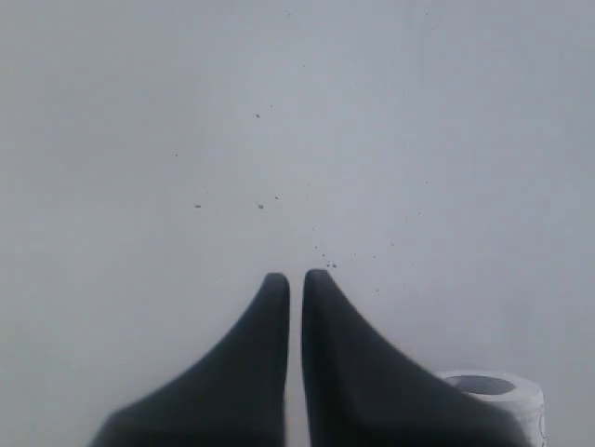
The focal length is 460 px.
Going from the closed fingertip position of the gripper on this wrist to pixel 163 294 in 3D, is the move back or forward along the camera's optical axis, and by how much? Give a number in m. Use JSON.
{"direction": "forward", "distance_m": 0.530}

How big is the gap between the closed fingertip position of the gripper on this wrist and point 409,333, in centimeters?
57.3

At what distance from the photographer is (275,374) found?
0.069 metres

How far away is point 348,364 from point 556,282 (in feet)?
2.247

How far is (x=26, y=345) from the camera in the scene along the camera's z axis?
25.17 inches

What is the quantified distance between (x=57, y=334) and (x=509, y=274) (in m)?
0.638

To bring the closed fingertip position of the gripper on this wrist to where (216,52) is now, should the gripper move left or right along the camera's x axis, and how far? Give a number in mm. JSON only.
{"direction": "left", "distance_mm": 116}

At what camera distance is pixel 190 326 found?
0.648m

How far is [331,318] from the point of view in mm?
90

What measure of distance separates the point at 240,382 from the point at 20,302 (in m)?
0.696

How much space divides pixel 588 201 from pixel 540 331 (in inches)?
7.68

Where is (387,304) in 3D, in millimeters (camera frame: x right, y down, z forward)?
(130, 144, 653)

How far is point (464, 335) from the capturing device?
64.8 cm

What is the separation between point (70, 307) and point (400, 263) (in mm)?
468

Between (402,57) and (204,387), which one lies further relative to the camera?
(402,57)

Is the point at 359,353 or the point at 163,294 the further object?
the point at 163,294

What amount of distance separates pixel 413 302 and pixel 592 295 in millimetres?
250

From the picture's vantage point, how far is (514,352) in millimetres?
645

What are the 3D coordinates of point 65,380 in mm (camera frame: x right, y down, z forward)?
(-318, 245, 638)

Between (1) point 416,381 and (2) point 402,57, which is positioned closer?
(1) point 416,381

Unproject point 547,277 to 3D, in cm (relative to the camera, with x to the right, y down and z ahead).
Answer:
(35.4, 10.4, 65.1)

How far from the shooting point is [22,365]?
63.8cm

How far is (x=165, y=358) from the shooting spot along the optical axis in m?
0.644

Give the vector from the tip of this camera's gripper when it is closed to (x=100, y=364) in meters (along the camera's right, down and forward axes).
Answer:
(-0.272, 0.192, 0.522)

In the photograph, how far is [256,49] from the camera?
66.3 cm
